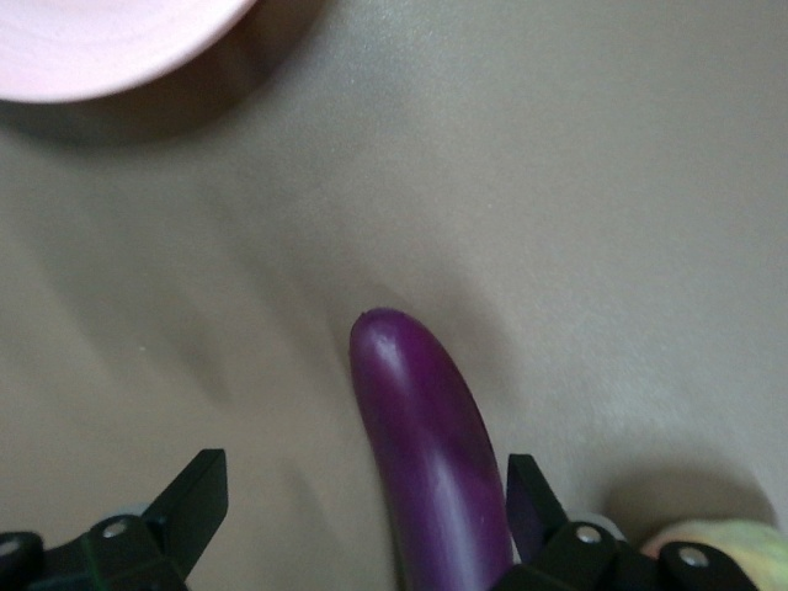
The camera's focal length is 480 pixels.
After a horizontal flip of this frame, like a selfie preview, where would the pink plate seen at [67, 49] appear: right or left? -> right
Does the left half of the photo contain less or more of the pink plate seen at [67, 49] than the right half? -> more
